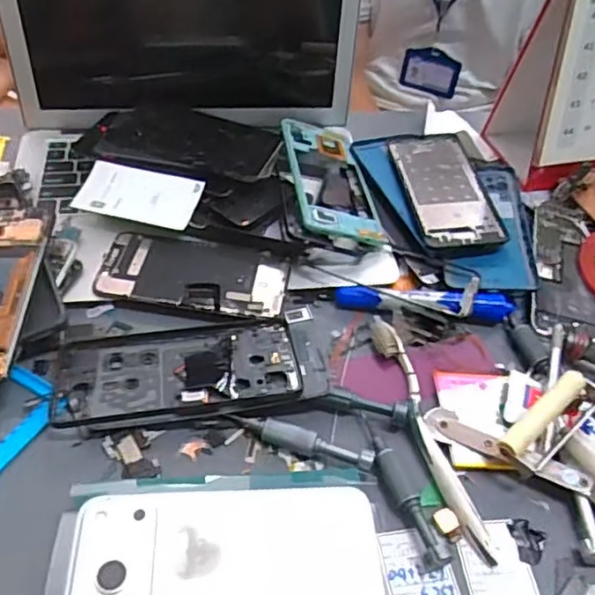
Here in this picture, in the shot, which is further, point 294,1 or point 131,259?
point 294,1

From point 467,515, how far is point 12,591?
0.259 metres

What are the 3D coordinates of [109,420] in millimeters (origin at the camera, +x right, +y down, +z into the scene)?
(-121, 79, 393)

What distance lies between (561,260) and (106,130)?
41.9 centimetres

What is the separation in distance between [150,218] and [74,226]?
63 millimetres

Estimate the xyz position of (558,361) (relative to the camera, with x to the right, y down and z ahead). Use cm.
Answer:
(18.7, 4.6, 43.5)

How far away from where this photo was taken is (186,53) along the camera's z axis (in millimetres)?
944

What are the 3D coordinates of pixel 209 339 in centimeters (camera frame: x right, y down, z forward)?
(-6.5, 3.1, 44.6)

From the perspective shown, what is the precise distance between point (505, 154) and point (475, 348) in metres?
0.281

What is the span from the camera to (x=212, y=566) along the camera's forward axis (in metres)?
0.315

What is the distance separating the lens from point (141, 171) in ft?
1.714

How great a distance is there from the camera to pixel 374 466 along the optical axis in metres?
0.382

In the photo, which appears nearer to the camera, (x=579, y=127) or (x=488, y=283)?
(x=488, y=283)

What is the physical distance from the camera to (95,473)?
1.229 ft

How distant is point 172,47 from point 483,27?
498mm

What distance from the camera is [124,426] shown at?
391 mm

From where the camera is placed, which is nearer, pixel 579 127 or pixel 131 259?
pixel 131 259

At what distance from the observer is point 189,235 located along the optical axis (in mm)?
501

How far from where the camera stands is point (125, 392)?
40.8 cm

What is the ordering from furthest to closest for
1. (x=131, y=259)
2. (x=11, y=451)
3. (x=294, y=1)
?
(x=294, y=1)
(x=131, y=259)
(x=11, y=451)

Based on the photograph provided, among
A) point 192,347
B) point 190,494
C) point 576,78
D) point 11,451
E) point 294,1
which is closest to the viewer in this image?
point 190,494

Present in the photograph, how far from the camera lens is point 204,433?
0.397 m

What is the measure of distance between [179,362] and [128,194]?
0.543ft
